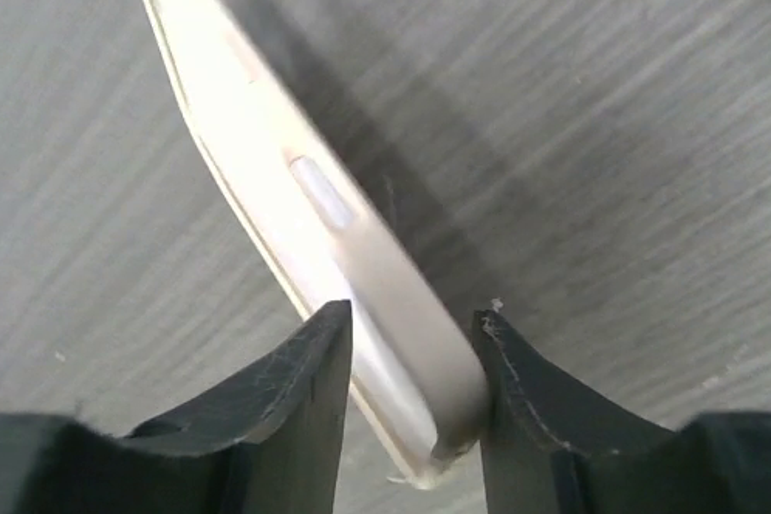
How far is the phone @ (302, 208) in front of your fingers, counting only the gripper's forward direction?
That'd be 0.019 m.
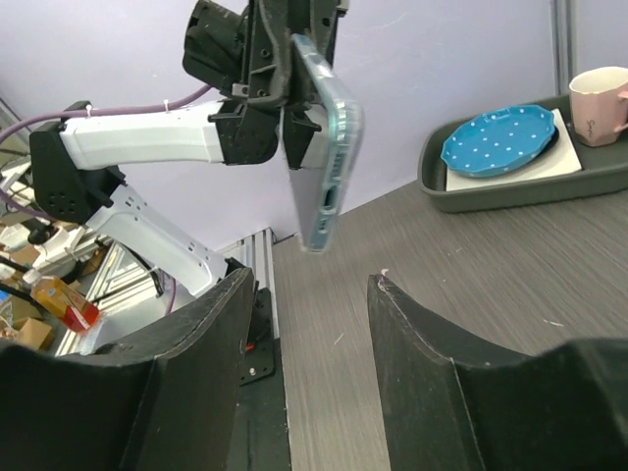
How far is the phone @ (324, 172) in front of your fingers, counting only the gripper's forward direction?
That'd be 0.037 m.
